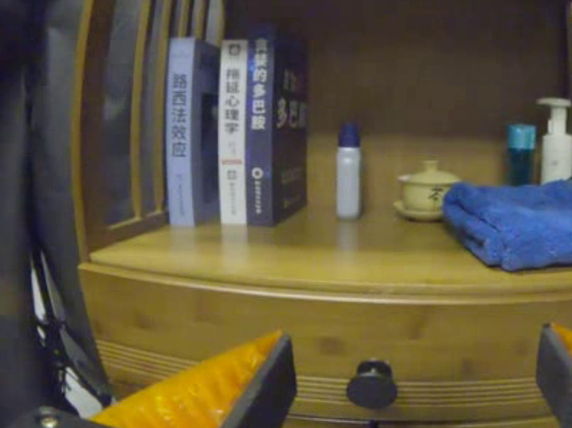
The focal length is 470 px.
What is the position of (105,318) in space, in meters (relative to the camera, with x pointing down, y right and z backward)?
(0.113, -0.174, -0.409)

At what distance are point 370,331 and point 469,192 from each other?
0.21 meters

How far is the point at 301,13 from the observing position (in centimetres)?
65.6

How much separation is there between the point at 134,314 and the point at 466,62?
57.2 cm

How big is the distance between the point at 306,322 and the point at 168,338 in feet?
0.42

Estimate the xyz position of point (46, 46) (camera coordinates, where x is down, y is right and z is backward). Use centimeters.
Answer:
(-30.3, -44.2, -69.6)

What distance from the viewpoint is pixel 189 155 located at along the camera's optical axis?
0.54m

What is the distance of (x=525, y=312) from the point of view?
0.31 metres

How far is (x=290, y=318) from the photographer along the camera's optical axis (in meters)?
0.36

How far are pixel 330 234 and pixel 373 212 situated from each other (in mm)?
132

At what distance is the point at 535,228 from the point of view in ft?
1.11

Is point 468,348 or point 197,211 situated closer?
point 468,348

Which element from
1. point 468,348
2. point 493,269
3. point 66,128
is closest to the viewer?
point 468,348

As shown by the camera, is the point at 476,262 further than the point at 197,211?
No

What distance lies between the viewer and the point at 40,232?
0.76 metres

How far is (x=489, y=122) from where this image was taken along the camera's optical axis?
61.8cm

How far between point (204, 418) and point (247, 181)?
1.547 ft

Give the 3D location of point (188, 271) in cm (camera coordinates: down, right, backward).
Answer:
(5.7, -8.5, -39.7)

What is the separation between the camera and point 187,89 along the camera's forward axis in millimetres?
529

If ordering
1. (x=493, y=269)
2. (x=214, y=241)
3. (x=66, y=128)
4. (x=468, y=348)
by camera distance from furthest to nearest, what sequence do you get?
(x=66, y=128), (x=214, y=241), (x=493, y=269), (x=468, y=348)

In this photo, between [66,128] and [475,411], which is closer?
[475,411]

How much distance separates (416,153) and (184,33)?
377mm

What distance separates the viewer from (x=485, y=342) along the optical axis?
32.5cm
